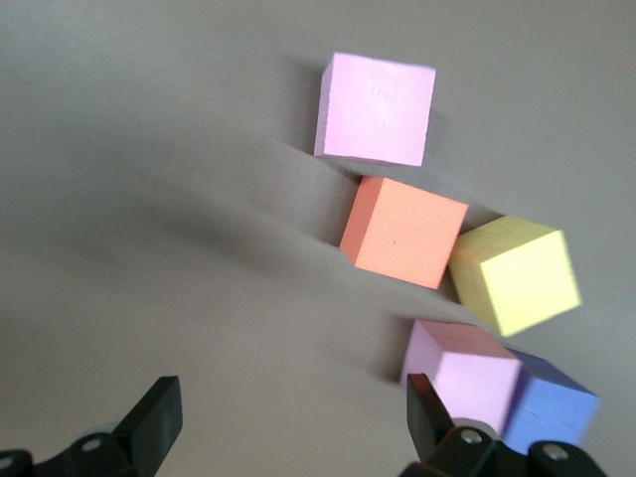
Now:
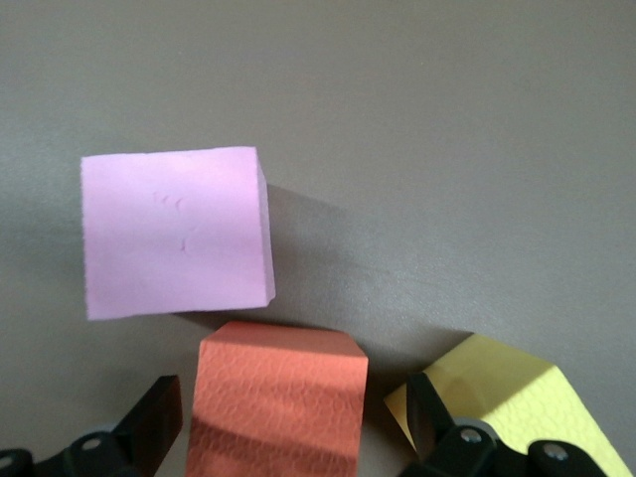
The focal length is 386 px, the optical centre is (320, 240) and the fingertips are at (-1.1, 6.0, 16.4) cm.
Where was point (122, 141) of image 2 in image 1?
[316, 39]
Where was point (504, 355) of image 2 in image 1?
[526, 225]
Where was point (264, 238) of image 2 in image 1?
[426, 127]
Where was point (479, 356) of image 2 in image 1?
[509, 225]
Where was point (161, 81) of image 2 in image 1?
out of view
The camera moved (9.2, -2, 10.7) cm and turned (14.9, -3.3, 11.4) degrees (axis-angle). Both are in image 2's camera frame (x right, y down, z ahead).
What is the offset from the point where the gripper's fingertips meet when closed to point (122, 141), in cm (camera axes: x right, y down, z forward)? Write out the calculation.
Same point in image 1: (316, 39)
Lens distortion: small
With the camera's turn undone = (316, 39) rotated by (-14.9, 3.3, -11.4) degrees = (311, 155)
Shift in x = 311 - 122 = 189 px
Pixels from centre = 311 - 320 = -9 px
Depth = (focal length * move right - pixels from centre * move ahead) / shift = (386 * 9.2 - (-9) * 10.7) / 189 = (3551.2 - (-96.3)) / 189 = 3647.5 / 189 = 19.3 cm
Right of the camera = (x - centre x) * depth / focal length = (122 - 320) * 19.3 / 386 = -9.9 cm
Down from the camera = (y - centre y) * depth / focal length = (141 - 240) * 19.3 / 386 = -5.0 cm
Offset = (right, down, depth) - fingertips = (-9.9, -5.0, 19.3) - (-1.1, 6.0, 16.4) = (-8.8, -11.0, 2.9) cm
Between the fingers? no
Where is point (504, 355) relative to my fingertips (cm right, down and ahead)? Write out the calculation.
Same point in image 1: (526, 225)
Lens distortion: small
With the camera's turn undone = (526, 225) rotated by (-14.9, 3.3, -11.4) degrees = (561, 282)
Shift in y = 282 - 355 = -73 px
Pixels from centre = 282 - 240 = 42 px
Depth = (focal length * move down - pixels from centre * move ahead) / shift = (386 * (-2) - 42 * 10.7) / (-73) = (-772 - 449.4) / (-73) = -1221.4 / (-73) = 16.7 cm
Right of the camera = (x - centre x) * depth / focal length = (504 - 320) * 16.7 / 386 = 8.0 cm
Down from the camera = (y - centre y) * depth / focal length = (355 - 240) * 16.7 / 386 = 5.0 cm
Offset = (right, down, depth) - fingertips = (8.0, 5.0, 16.7) - (-1.1, 6.0, 16.4) = (9.1, -1.0, 0.3) cm
Between the fingers? no
